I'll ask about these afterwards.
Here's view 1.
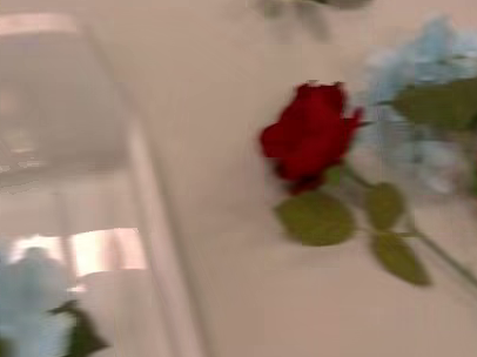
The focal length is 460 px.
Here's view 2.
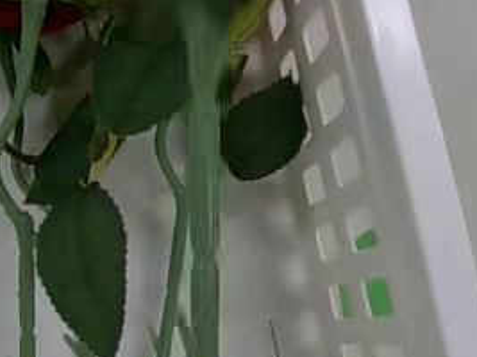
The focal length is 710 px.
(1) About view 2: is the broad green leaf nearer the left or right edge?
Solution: Left.
